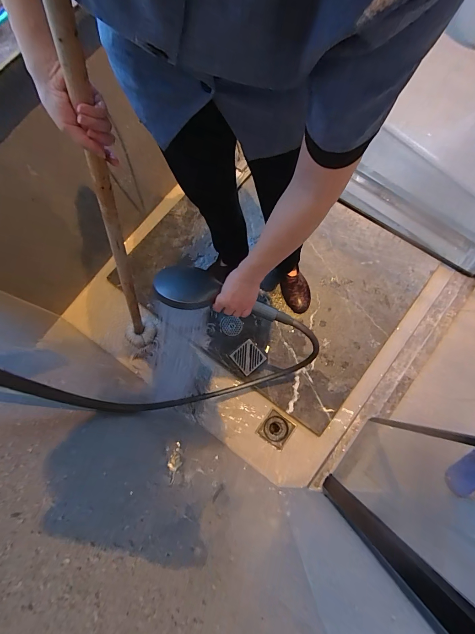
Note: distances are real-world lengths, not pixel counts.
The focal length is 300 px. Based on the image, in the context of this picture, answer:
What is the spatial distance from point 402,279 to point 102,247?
1.046 m

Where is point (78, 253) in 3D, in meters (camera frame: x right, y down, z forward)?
(-0.492, -0.196, 0.923)

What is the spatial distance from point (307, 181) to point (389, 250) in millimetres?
863

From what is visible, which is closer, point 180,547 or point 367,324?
point 180,547

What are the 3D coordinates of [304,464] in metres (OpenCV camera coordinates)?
(0.211, 0.459, 0.929)

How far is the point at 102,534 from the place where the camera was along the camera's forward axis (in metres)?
0.250

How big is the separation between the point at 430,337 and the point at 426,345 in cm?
3.1

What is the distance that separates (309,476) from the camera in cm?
91.5

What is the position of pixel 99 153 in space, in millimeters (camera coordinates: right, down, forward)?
(-191, -225, 410)

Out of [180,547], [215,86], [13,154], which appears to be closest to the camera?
[180,547]

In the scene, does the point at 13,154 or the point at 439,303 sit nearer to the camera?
the point at 13,154

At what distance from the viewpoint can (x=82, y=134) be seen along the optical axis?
1.275ft

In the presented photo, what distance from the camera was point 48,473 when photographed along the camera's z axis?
0.274m

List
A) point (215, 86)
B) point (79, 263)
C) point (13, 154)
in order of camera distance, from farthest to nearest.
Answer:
1. point (79, 263)
2. point (13, 154)
3. point (215, 86)

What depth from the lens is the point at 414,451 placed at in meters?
0.977

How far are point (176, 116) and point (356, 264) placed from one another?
2.663 ft

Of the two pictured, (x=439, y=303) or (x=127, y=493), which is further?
(x=439, y=303)

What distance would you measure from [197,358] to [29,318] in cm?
48.8

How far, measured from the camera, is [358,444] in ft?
2.965

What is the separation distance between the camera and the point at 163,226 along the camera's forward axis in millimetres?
1116

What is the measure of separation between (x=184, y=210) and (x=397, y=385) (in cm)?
96.2

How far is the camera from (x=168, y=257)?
1071 millimetres

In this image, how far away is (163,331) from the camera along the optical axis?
0.979 meters
